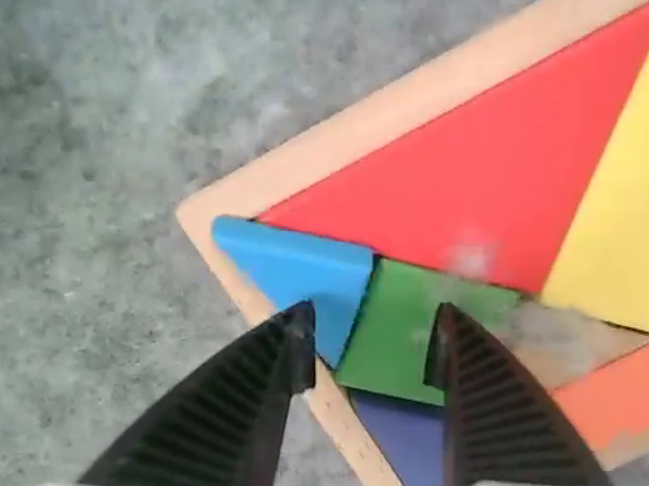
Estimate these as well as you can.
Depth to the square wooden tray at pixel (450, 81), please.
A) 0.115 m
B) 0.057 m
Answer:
A
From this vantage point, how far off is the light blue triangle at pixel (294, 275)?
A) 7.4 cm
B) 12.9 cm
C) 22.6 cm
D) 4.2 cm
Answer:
B
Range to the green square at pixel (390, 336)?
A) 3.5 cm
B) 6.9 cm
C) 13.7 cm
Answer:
C
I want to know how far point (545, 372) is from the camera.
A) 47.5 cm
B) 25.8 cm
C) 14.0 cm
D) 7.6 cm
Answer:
C
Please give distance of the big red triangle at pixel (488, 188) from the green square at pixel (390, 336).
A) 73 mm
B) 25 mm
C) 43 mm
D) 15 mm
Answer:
C
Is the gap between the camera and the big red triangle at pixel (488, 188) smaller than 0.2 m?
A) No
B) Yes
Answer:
B
